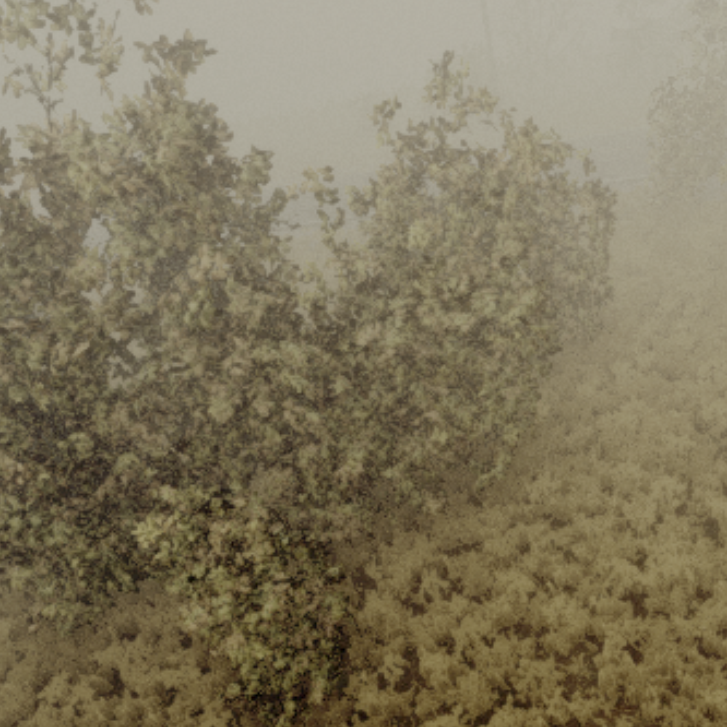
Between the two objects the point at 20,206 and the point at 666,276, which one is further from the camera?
the point at 666,276

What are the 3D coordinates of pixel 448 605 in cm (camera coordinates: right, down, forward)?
(116, 331, 908)

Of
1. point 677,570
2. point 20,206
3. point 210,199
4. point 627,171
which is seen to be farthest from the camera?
point 627,171

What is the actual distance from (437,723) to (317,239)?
67.6ft

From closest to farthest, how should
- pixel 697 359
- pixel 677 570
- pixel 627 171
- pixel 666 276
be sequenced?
1. pixel 677 570
2. pixel 697 359
3. pixel 666 276
4. pixel 627 171

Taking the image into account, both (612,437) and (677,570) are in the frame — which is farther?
(612,437)

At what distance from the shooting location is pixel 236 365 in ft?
33.9

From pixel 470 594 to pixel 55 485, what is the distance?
535 cm

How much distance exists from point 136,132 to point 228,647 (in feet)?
19.3

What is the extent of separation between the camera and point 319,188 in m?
9.60

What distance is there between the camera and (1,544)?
9.12 meters

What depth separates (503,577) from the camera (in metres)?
8.83

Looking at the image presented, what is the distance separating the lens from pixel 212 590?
6.86m

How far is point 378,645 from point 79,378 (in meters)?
4.92

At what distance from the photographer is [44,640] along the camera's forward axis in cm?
1054

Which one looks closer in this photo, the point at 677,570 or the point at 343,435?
the point at 677,570

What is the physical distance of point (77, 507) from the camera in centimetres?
973

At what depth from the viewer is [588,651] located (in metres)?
7.96

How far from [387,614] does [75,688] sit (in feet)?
14.0

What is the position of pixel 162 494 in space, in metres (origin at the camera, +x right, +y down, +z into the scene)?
(-2.05, 1.42, 7.62)

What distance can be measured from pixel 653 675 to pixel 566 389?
6704mm

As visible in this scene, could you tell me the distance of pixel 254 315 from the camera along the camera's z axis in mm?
9170
